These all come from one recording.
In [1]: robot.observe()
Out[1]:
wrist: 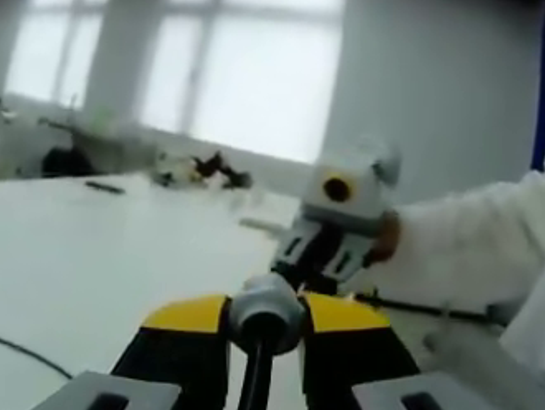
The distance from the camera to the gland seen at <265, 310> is 10 cm.
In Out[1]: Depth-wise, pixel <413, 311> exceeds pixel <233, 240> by 131 cm.
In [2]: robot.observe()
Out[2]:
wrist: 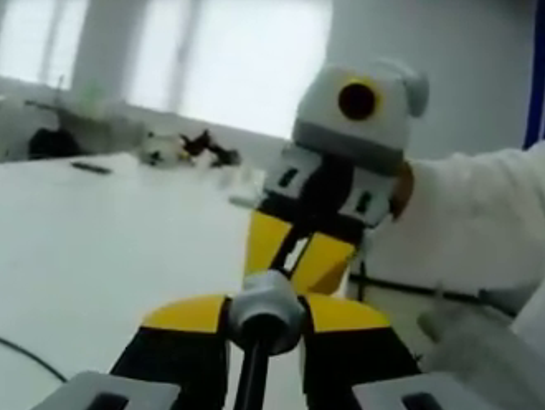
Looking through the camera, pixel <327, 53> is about 230 cm away.
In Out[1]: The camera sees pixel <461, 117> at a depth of 220 cm.
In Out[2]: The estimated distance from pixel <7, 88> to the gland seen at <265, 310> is 434 cm.
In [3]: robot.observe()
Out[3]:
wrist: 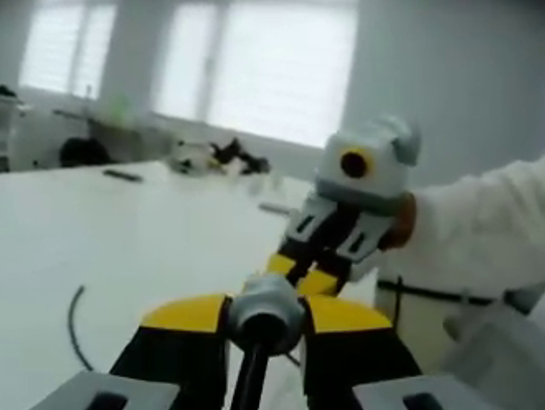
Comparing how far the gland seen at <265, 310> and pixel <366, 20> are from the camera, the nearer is the gland seen at <265, 310>.
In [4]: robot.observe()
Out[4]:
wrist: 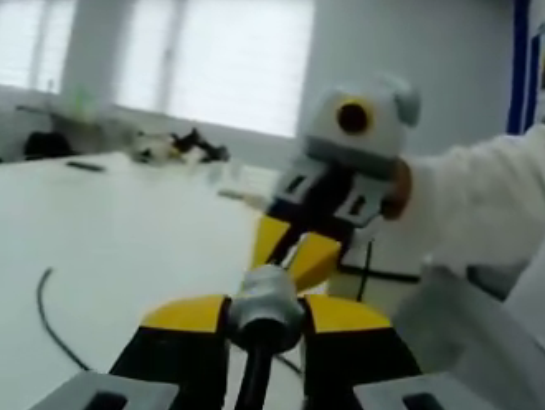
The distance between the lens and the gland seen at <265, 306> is 10 cm.
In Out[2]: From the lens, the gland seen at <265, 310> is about 10 cm away.
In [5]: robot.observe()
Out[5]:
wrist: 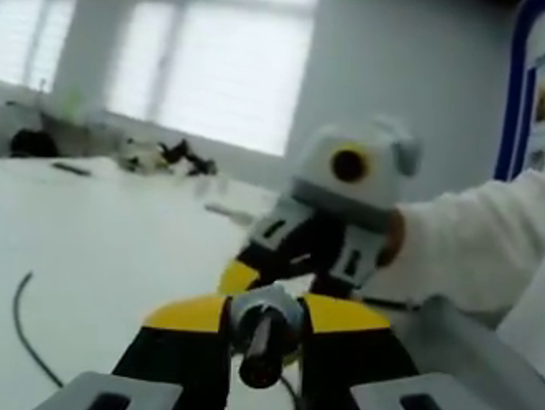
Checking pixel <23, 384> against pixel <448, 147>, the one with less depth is pixel <23, 384>.
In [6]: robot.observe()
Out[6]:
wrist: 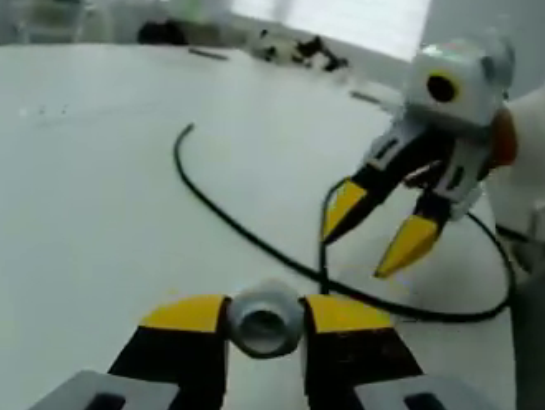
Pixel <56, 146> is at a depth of 34 cm.
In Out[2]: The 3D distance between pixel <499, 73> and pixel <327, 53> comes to 132 cm.
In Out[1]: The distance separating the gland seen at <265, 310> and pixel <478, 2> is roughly 291 cm.
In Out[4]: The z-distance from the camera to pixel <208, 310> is 10 cm.
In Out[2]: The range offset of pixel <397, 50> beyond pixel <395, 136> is 198 cm.
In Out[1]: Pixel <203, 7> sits 253 cm from the camera.
